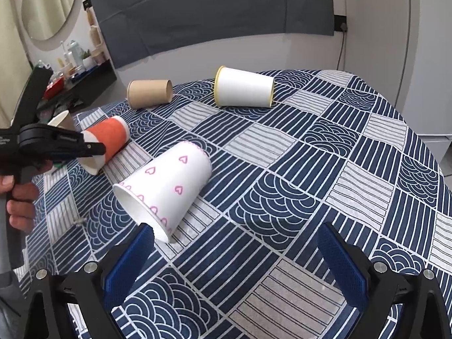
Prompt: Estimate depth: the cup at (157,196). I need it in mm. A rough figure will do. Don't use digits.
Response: One hundred fifty-nine millimetres.

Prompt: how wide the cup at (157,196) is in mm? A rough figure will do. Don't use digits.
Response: Fifty-nine millimetres.

